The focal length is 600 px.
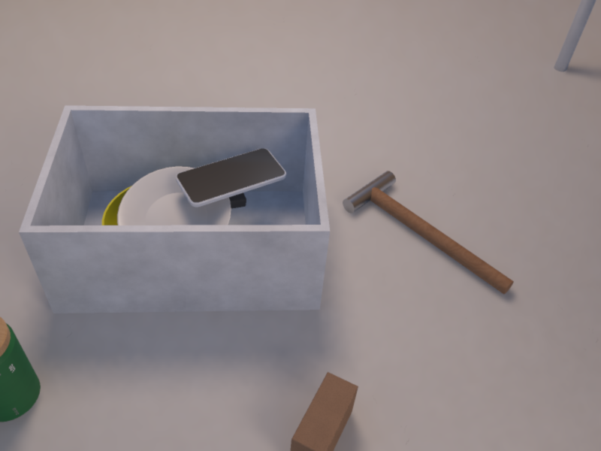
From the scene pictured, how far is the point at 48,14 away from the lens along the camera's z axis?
4.658 ft

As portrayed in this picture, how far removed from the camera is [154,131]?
36.67 inches

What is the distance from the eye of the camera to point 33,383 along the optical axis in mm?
736

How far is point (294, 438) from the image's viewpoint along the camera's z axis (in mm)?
670

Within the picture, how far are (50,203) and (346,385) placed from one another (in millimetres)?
460

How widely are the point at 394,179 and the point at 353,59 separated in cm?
42.3

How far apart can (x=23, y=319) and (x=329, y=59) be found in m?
0.850

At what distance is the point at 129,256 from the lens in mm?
767

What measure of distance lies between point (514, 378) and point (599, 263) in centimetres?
28.7

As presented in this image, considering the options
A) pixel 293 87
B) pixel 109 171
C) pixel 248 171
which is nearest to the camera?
pixel 248 171

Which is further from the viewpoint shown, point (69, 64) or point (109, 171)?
point (69, 64)

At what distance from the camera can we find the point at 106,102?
119.4 cm

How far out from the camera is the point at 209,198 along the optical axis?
0.848m

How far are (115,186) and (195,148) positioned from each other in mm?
163

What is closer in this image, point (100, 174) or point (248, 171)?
point (248, 171)

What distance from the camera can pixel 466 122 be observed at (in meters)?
1.213

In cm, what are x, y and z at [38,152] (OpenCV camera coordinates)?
(-47.4, -13.3, 108.1)

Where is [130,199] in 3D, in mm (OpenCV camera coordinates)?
(-250, -38, 876)

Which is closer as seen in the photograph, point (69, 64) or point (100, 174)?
point (100, 174)

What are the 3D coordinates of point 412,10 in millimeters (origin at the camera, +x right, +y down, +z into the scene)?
(289, -553, 1534)

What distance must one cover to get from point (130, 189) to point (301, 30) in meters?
0.736

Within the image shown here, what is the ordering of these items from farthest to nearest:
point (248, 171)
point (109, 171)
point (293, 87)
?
1. point (293, 87)
2. point (109, 171)
3. point (248, 171)

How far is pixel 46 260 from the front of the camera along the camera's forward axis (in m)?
0.764
